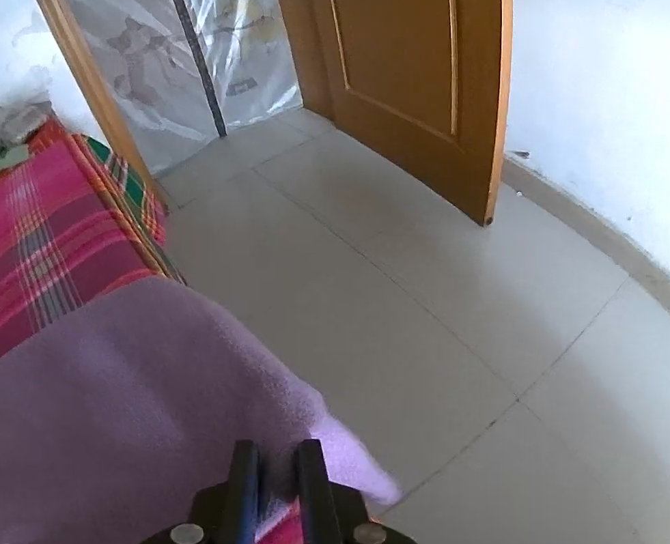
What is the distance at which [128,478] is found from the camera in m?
0.12

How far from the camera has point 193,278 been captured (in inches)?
46.22

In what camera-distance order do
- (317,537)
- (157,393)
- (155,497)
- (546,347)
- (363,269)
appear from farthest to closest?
(363,269)
(546,347)
(157,393)
(155,497)
(317,537)

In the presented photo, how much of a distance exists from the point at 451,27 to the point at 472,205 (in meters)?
0.52

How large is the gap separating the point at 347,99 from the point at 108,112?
83.6cm

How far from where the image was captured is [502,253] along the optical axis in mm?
1112

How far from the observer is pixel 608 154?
949 mm

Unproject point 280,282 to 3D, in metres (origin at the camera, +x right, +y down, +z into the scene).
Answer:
(-0.146, 0.029, 1.122)

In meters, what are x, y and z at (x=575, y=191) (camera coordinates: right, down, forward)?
(0.736, -0.272, 1.122)

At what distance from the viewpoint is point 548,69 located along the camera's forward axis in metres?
0.97

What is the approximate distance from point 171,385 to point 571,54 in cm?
119.0

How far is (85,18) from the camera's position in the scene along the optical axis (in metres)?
1.06

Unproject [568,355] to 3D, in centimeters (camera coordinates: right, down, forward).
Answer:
(56.7, 17.4, 88.3)

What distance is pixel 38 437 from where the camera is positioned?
4.89 inches

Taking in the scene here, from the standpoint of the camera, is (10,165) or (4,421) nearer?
(4,421)

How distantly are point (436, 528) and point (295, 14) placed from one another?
1701 millimetres

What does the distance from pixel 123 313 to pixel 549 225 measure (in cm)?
127.3

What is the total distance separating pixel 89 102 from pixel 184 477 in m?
1.26

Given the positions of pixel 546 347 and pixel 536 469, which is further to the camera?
pixel 546 347

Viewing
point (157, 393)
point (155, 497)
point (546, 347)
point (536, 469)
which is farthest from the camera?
point (546, 347)

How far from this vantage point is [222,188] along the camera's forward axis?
1462mm

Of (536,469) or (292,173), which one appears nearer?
(536,469)

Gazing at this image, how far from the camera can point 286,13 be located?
1.47 meters
